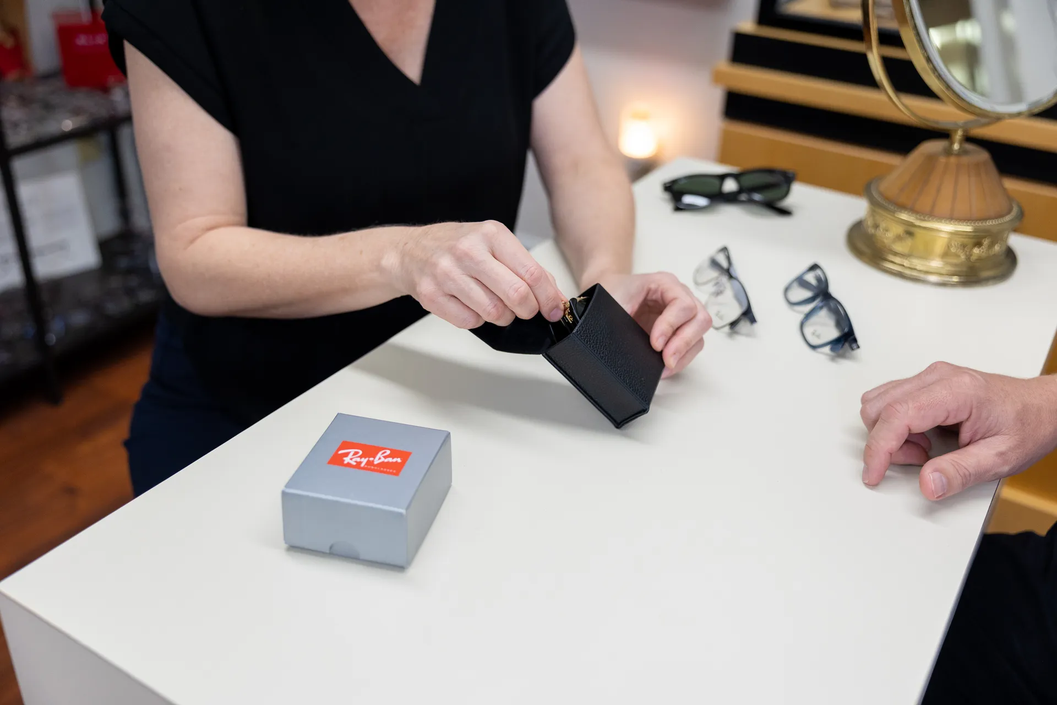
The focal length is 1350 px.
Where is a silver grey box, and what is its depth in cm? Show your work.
Position in the image: (367, 489)
Edge pixels: (282, 532), (449, 451)
Apparent size = √((449 − 282)² + (532 − 451)²) = 186 px
Real size ≈ 13.9 cm
Distance = focal length × real size ÷ apparent size = 1350 × 13.9 ÷ 186 = 100.9 cm
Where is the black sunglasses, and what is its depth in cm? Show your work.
Position in the image: (744, 193)
Edge pixels: (665, 190), (792, 185)
Apparent size = √((792 − 665)² + (190 − 185)²) = 127 px
Real size ≈ 14.9 cm
Distance = focal length × real size ÷ apparent size = 1350 × 14.9 ÷ 127 = 158.4 cm
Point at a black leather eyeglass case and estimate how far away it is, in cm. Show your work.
Position in the image: (591, 352)
Edge pixels: (483, 325), (659, 381)
Apparent size = √((659 − 483)² + (381 − 325)²) = 185 px
Real size ≈ 15.8 cm
Distance = focal length × real size ÷ apparent size = 1350 × 15.8 ÷ 185 = 115.3 cm
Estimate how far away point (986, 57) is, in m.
1.397
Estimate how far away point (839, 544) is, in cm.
105.5
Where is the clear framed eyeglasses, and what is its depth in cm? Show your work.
Position in the image: (821, 312)
Edge pixels: (800, 274), (840, 350)
Apparent size = √((840 − 800)² + (350 − 274)²) = 86 px
Real size ≈ 8.4 cm
Distance = focal length × real size ÷ apparent size = 1350 × 8.4 ÷ 86 = 131.9 cm
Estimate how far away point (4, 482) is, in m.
2.065
